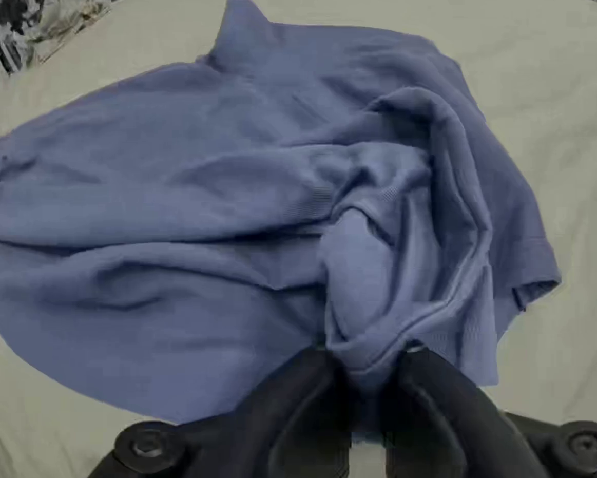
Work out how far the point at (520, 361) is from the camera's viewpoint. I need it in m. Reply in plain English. Estimated at 0.093 m.
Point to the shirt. (219, 213)
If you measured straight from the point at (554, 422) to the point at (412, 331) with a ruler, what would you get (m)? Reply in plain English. Around 0.087 m.
